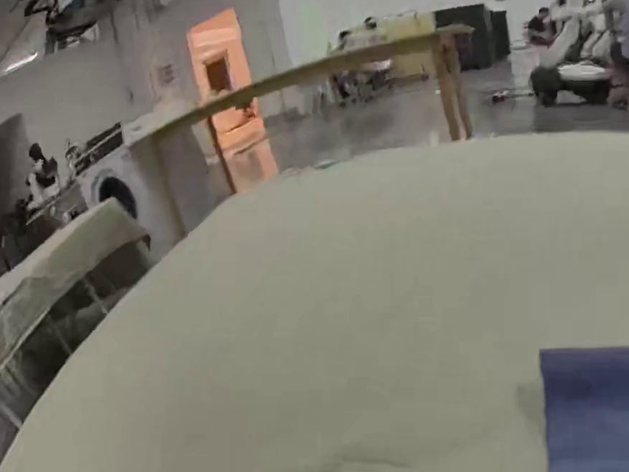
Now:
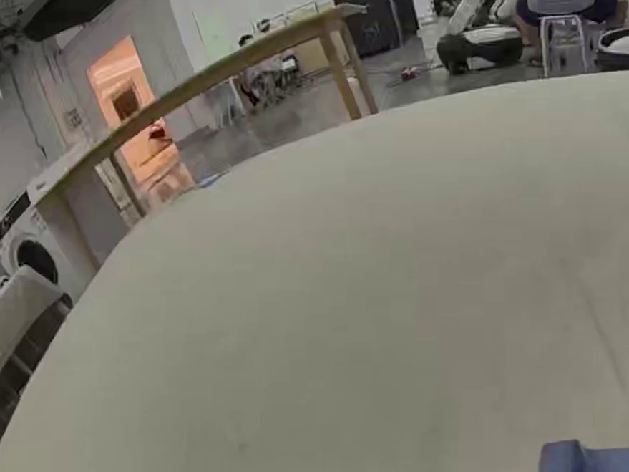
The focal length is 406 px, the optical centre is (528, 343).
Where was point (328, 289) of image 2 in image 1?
[467, 279]
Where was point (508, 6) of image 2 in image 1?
[602, 46]
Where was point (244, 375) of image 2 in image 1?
[393, 330]
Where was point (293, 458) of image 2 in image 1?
[445, 393]
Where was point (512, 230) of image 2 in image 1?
[618, 262]
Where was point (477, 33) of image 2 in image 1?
[570, 69]
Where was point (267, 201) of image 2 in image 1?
[392, 196]
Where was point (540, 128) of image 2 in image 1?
out of view
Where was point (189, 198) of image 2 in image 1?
[301, 176]
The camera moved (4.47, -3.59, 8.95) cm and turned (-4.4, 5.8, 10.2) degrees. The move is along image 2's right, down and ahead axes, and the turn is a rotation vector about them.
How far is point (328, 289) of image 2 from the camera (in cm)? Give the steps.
Same point in image 1: (467, 279)
Lens distortion: too large to triangulate
Depth by eye ≈ 29.1 cm
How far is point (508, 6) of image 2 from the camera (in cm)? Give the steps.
Same point in image 1: (602, 46)
Lens distortion: too large to triangulate
Depth by eye ≈ 242.2 cm
